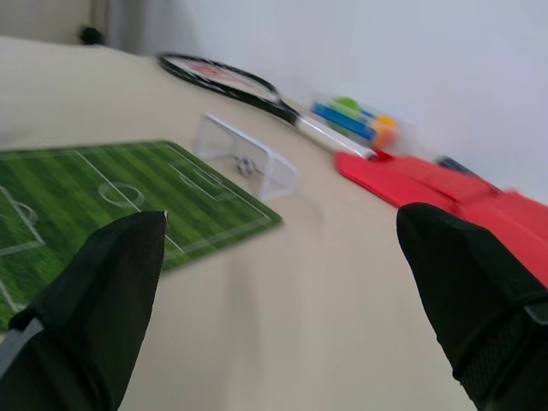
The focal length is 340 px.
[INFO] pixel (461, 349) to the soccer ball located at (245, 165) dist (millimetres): 361
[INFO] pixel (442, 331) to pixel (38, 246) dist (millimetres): 228
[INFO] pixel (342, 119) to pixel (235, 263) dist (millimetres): 496
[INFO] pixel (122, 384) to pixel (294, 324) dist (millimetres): 157
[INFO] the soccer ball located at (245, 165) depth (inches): 16.4
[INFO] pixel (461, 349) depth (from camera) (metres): 0.071
